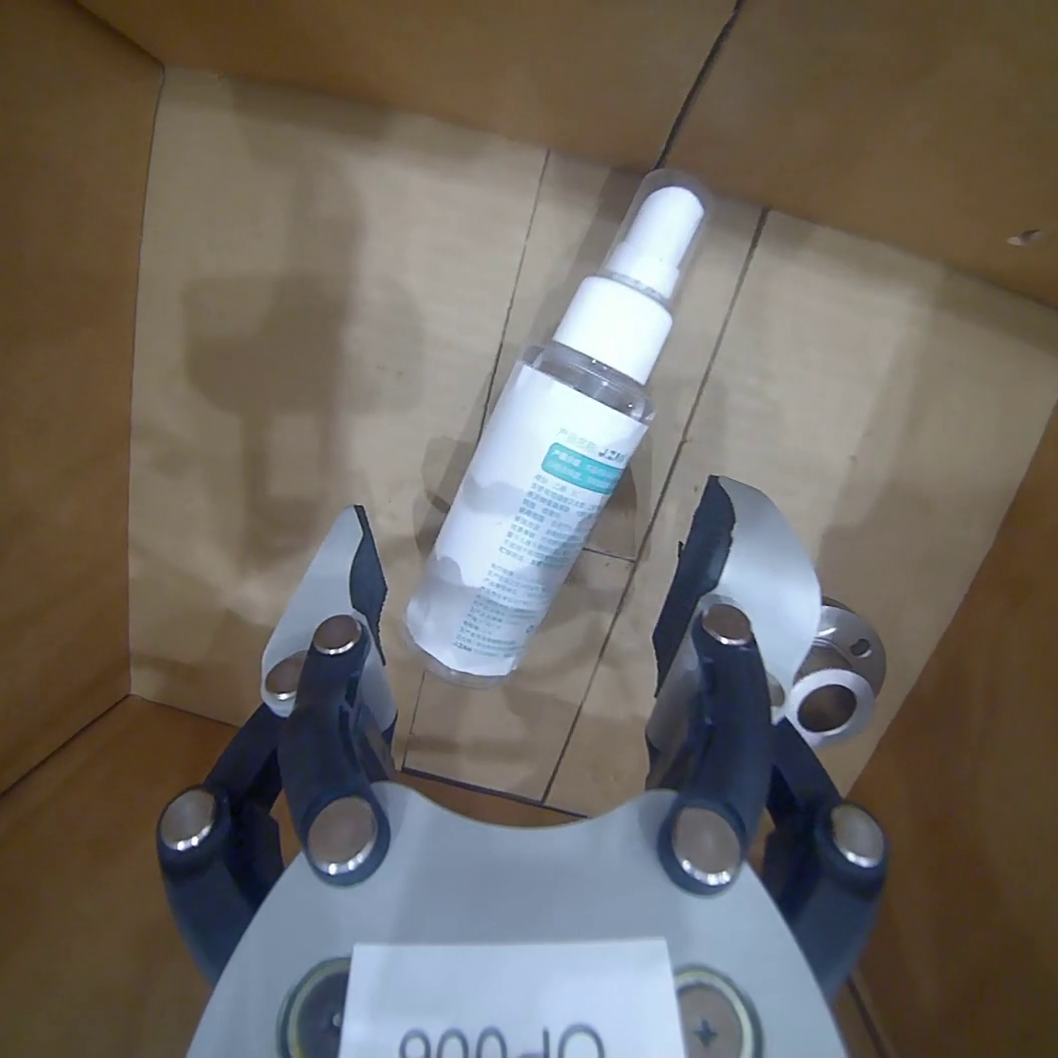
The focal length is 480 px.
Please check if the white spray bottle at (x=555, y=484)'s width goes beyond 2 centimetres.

Yes

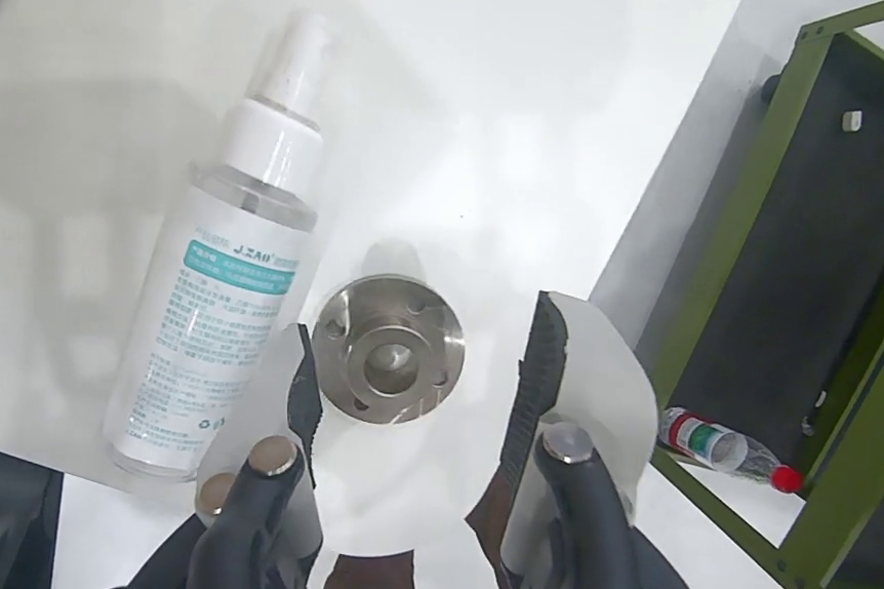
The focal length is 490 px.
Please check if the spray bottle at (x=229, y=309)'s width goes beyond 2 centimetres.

Yes

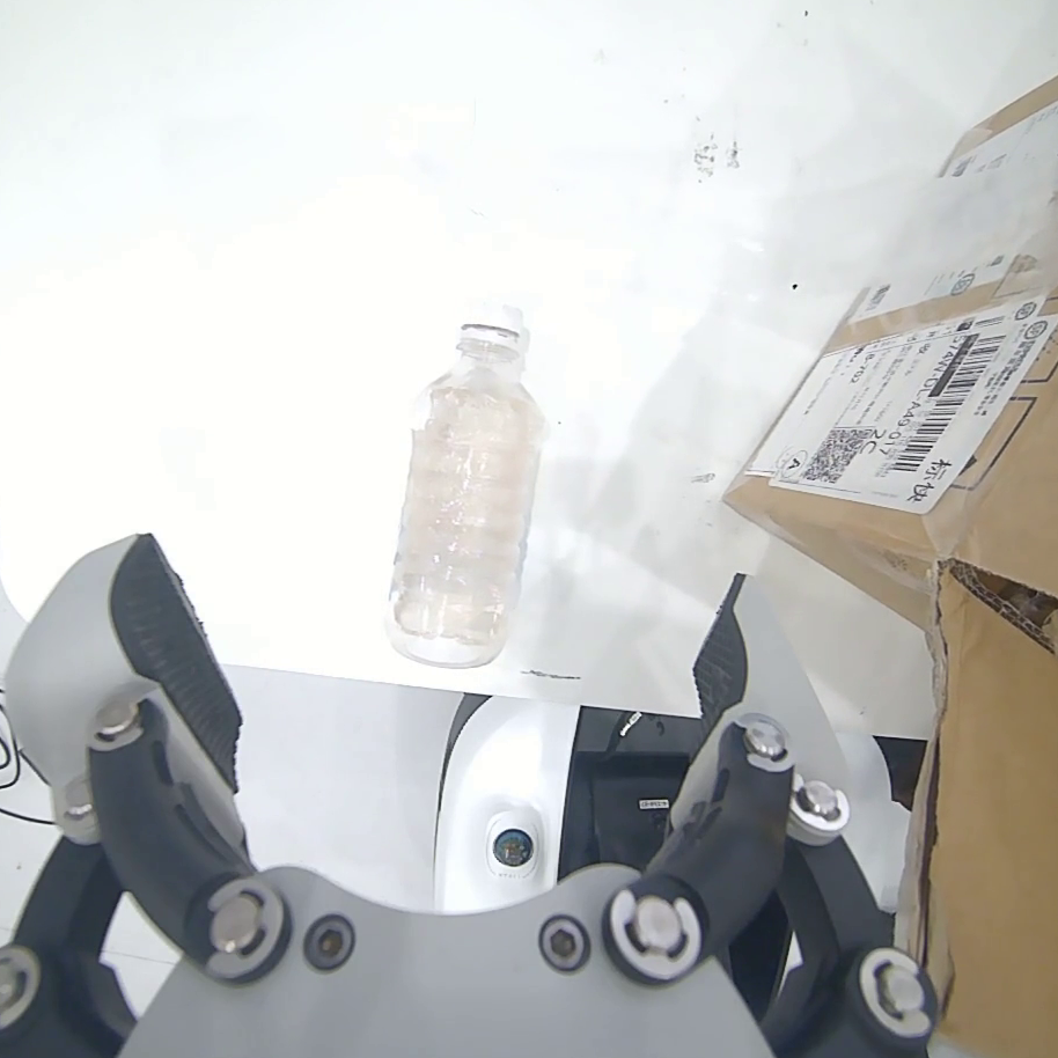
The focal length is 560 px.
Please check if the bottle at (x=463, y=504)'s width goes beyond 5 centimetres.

Yes

